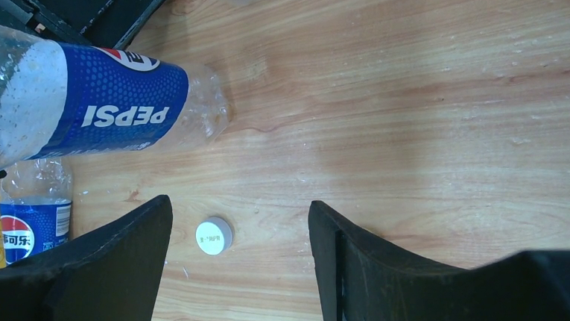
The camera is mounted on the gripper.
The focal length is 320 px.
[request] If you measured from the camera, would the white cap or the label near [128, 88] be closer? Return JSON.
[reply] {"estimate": "label"}
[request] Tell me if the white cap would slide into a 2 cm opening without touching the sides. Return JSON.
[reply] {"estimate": false}
